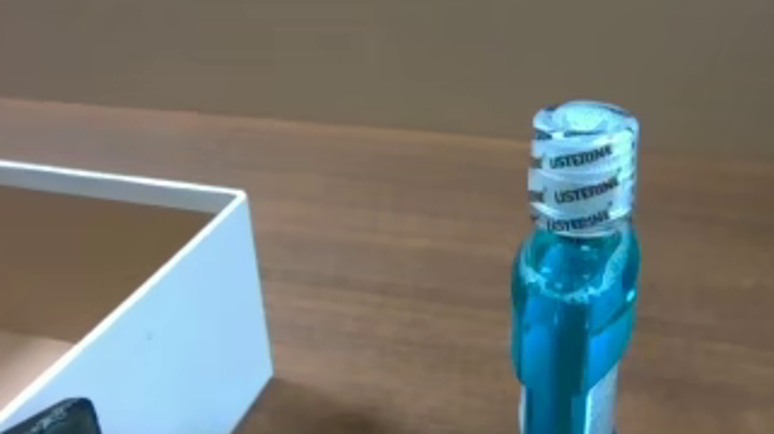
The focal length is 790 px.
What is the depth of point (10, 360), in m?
0.385
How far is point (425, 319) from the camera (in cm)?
42.2
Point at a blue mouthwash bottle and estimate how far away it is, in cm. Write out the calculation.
Location: (579, 261)
Edges: (515, 340), (623, 351)
Size in pixels = √((623 − 515)² + (351 − 340)²) = 109 px
Physical size ≈ 3.3 cm
Distance from the camera = focal length × physical size ÷ size in pixels = 790 × 3.3 ÷ 109 = 23.9 cm
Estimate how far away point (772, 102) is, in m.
0.587
